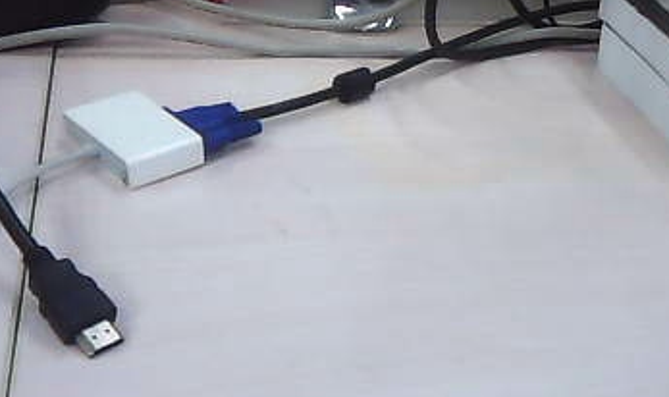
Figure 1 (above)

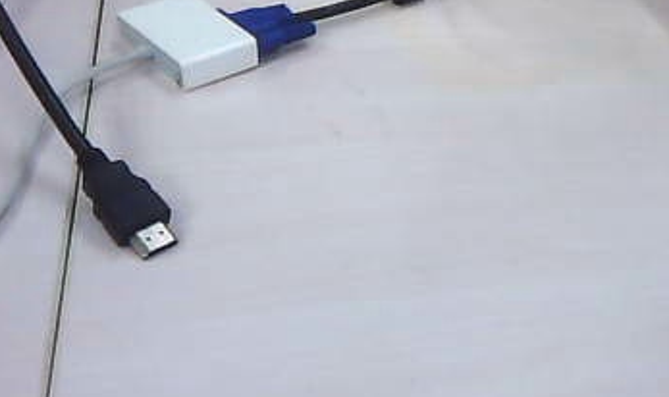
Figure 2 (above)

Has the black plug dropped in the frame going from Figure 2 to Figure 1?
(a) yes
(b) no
(a) yes
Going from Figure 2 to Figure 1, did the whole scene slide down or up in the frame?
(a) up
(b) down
(b) down
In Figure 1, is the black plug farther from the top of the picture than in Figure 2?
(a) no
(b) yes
(b) yes
